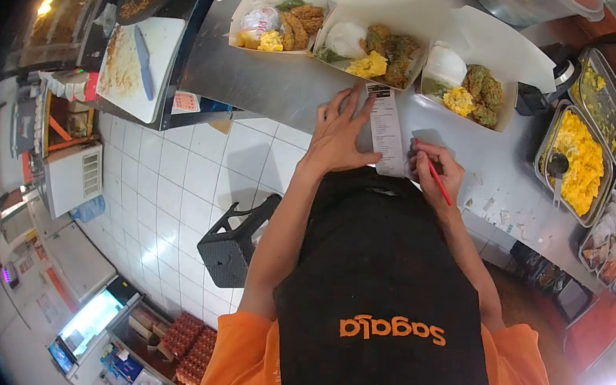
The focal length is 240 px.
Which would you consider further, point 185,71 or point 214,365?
point 185,71

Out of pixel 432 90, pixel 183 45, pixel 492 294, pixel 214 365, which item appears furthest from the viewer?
pixel 183 45

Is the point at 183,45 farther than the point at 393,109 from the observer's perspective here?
Yes

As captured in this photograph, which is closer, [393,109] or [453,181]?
[453,181]

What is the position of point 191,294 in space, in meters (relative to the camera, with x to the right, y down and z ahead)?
(-1.209, 0.992, 2.065)

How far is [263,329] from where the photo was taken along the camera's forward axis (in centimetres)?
25.5

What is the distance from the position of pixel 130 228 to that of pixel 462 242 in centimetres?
276.6

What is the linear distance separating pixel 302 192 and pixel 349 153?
0.107 metres

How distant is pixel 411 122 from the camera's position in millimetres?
425

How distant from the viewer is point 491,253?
121.3cm

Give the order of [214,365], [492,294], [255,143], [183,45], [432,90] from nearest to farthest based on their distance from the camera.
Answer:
1. [214,365]
2. [492,294]
3. [432,90]
4. [183,45]
5. [255,143]

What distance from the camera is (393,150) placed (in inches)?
17.46

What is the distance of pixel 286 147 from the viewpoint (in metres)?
1.372

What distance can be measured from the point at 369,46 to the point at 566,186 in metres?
0.521

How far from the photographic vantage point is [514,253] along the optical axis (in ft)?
3.642

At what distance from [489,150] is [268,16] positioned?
0.523m

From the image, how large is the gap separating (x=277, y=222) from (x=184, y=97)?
2.526 feet

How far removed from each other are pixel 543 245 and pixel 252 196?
149.6 cm

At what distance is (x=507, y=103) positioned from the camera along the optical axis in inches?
13.25

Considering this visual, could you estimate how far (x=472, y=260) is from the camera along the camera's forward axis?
334mm

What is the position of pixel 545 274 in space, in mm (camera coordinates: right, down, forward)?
(1370, 463, 814)

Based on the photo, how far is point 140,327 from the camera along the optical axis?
2.035m

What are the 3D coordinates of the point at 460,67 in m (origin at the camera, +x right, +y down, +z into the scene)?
(0.263, -0.235, 0.325)
